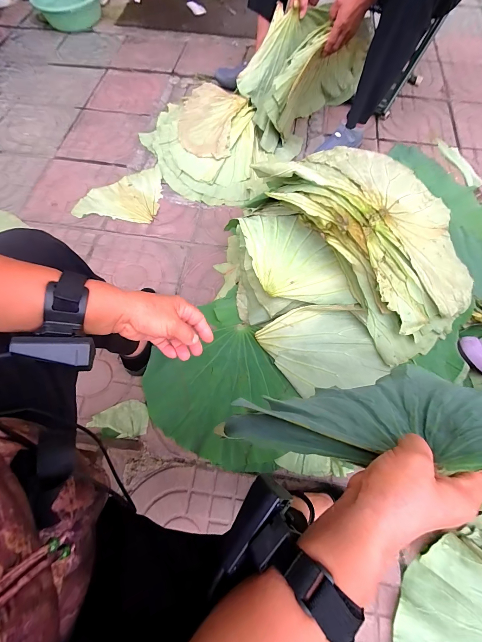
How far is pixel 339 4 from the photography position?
81.9cm

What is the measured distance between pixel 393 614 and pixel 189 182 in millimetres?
1248

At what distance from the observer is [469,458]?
0.228 meters

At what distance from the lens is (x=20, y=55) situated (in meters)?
1.353

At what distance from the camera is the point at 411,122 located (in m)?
1.134

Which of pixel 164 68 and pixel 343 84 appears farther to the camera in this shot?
pixel 164 68

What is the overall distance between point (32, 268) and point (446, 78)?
5.793 feet

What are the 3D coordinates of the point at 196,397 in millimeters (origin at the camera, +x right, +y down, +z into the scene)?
(-113, 193, 708)

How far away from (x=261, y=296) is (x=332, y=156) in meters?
0.416

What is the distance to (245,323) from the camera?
2.460 feet

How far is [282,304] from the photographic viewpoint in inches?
27.15

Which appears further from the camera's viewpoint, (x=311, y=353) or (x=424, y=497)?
(x=311, y=353)

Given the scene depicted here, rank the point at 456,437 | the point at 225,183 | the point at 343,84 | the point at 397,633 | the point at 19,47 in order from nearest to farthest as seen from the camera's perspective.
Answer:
the point at 456,437, the point at 397,633, the point at 225,183, the point at 343,84, the point at 19,47

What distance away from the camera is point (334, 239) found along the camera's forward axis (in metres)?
0.568

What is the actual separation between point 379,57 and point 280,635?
44.85 inches

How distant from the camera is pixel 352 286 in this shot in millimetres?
653

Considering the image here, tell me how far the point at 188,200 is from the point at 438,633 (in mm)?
1219

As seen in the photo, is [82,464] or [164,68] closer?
[82,464]

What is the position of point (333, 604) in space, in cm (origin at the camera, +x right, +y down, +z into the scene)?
(6.1, 18.6, 18.2)

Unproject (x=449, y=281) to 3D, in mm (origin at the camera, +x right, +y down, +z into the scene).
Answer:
(480, -92, 646)

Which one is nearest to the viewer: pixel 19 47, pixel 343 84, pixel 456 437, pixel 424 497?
pixel 424 497

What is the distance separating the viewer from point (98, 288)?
11.74 inches

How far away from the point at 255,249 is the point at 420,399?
17.95 inches
